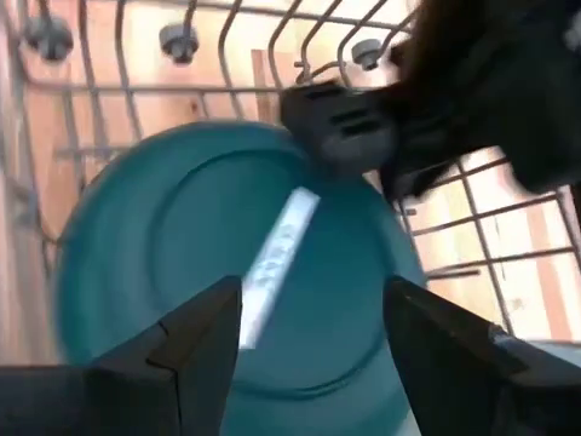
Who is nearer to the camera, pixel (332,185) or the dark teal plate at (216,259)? The dark teal plate at (216,259)
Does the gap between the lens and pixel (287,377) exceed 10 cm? Yes
